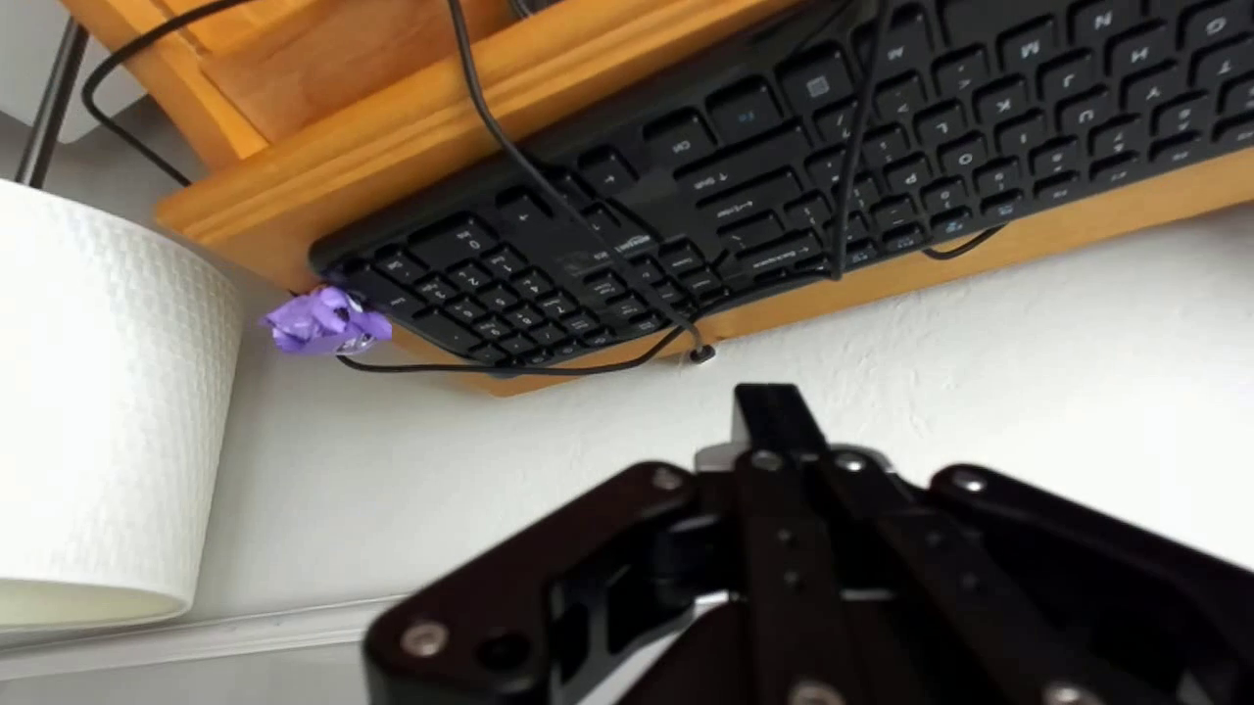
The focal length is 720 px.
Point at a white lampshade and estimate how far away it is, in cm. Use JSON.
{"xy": [107, 412], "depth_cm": 42.2}
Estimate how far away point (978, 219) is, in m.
0.289
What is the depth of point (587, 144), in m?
0.246
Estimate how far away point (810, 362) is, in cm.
43.6
